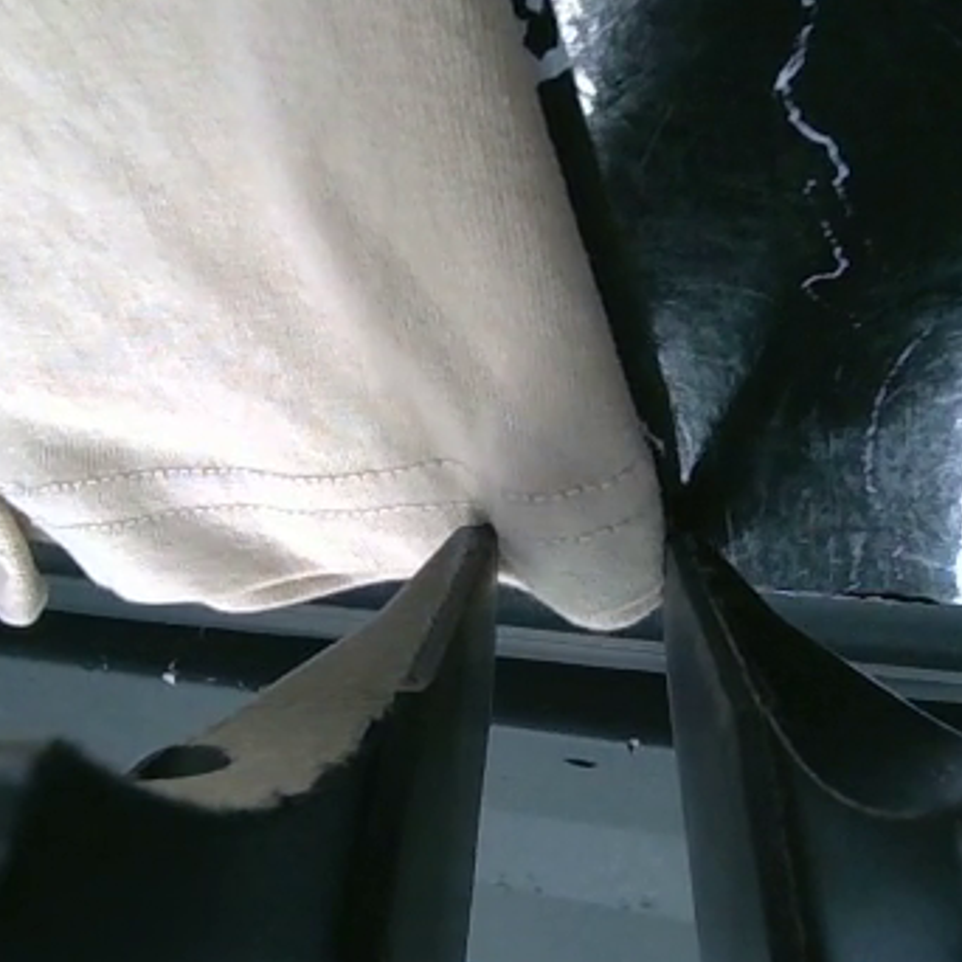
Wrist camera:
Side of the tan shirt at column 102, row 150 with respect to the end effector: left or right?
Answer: left
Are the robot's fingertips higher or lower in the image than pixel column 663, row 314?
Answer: lower
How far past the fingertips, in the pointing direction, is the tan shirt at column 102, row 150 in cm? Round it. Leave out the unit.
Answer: 2
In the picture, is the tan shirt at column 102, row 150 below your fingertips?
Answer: no
